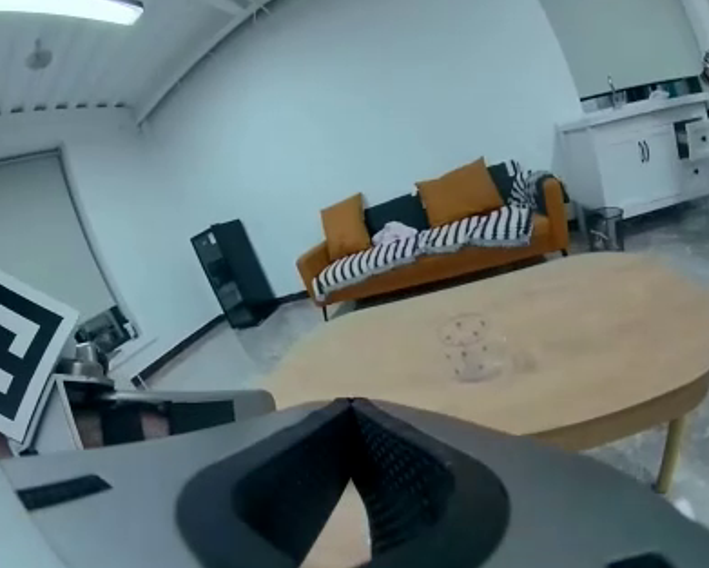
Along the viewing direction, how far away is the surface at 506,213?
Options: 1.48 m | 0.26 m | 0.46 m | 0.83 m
1.48 m
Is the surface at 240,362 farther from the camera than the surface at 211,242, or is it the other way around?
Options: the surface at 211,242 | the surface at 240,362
the surface at 211,242
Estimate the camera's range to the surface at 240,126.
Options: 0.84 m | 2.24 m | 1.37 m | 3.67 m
2.24 m
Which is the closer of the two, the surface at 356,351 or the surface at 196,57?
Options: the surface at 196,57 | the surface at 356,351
the surface at 356,351
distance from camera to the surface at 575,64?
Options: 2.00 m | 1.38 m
1.38 m
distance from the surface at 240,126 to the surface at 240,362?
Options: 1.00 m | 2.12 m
2.12 m
